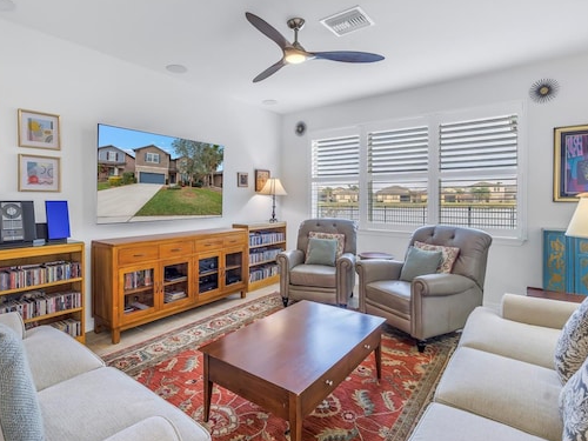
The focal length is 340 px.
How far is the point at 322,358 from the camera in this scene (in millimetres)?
1744

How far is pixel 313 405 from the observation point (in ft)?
5.08

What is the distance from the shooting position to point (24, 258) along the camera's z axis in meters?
2.53

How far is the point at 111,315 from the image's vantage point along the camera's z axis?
2789 millimetres

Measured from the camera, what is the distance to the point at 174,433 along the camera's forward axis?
1011 millimetres

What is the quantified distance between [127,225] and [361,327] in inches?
97.1

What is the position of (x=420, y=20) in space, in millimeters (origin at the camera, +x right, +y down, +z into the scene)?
(953, -1525, 2652)

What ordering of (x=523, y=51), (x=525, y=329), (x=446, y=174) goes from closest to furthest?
1. (x=525, y=329)
2. (x=523, y=51)
3. (x=446, y=174)

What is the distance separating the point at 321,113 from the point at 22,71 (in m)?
3.62

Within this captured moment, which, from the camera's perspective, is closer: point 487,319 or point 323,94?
point 487,319

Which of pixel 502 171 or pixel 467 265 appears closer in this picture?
pixel 467 265

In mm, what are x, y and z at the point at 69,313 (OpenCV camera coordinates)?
(-1888, 782, 2709)

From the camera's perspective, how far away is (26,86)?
2.53 metres

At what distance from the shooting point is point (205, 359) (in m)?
1.75

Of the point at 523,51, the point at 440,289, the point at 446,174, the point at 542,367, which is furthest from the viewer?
the point at 446,174

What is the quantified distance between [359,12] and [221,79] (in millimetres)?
1827

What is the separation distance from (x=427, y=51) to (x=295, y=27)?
1361 mm

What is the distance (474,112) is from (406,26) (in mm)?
1708

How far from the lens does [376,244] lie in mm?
4645

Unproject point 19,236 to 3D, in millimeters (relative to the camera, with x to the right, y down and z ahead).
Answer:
(-2029, 122, 2341)

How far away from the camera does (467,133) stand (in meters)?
4.06

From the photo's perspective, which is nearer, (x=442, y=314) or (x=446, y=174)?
(x=442, y=314)

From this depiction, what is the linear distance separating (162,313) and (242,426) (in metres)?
1.66
